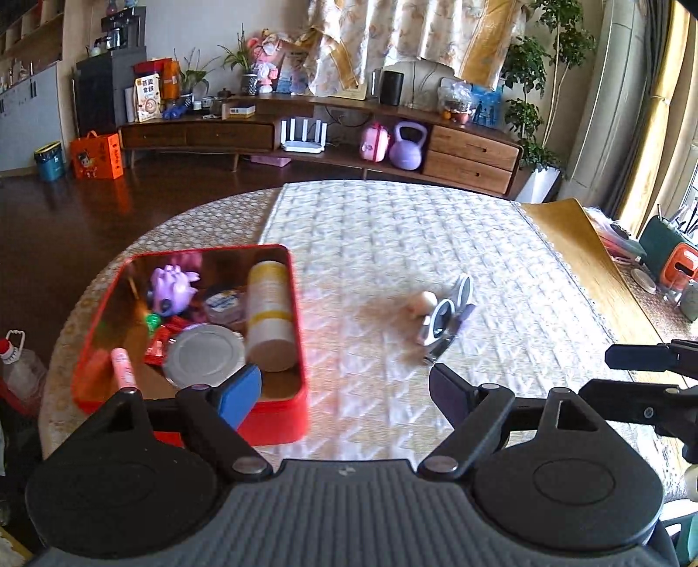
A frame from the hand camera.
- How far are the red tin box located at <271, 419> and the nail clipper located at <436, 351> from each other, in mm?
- About 184 millimeters.
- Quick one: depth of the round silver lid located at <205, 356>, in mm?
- About 247 millimeters.
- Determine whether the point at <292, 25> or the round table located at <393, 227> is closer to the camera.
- The round table located at <393, 227>.
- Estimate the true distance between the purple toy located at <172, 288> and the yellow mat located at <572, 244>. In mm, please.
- About 722 millimeters.
